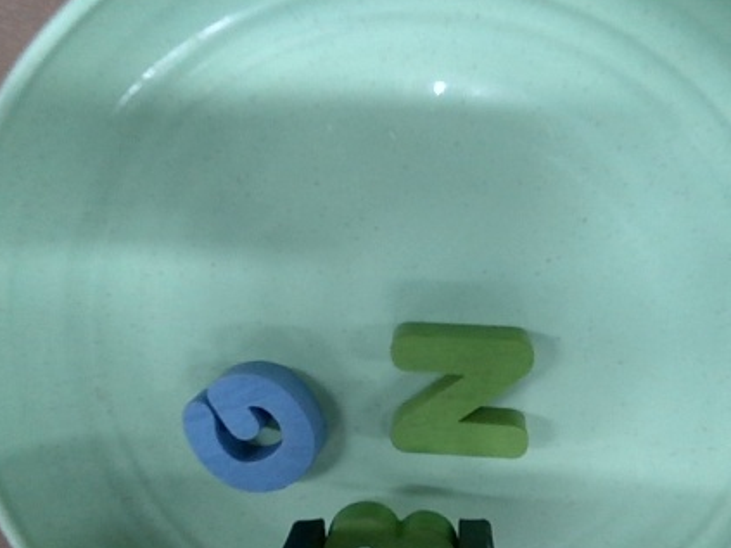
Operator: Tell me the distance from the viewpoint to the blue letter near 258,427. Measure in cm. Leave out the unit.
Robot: 15.7
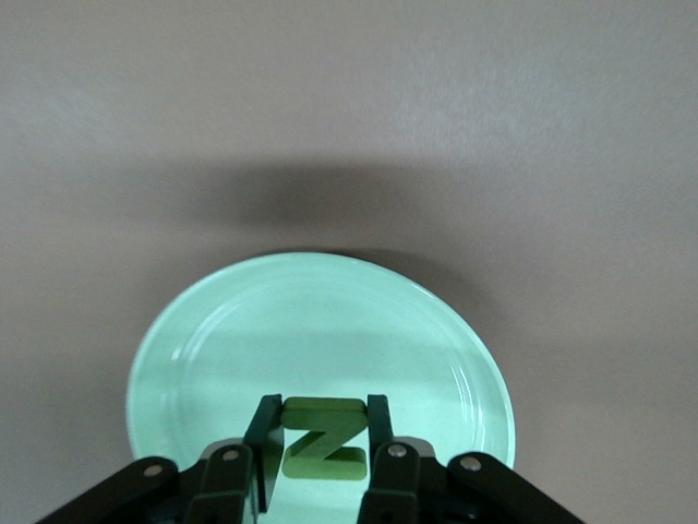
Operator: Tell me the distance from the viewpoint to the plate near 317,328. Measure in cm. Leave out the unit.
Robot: 22.2
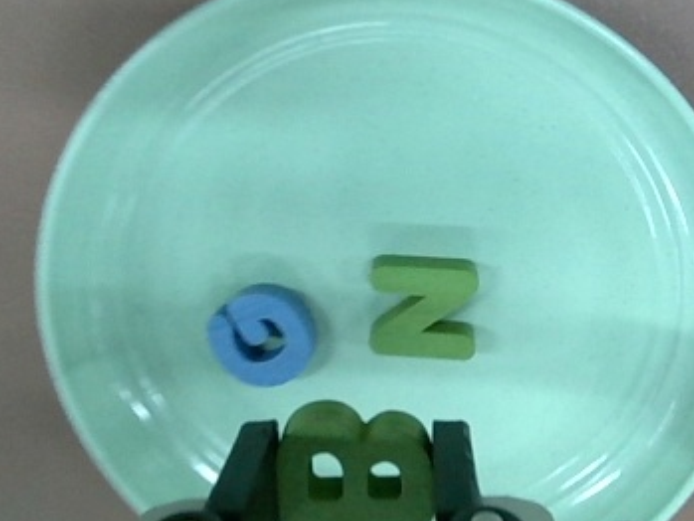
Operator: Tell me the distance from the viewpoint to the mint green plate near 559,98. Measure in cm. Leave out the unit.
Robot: 20.3
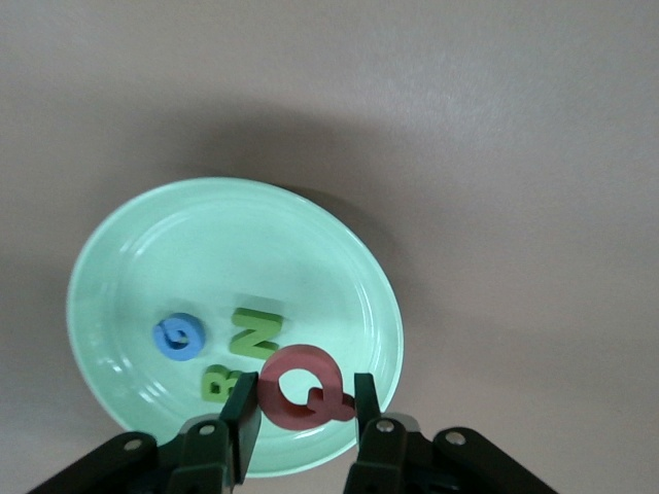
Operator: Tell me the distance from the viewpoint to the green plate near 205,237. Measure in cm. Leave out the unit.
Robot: 23.6
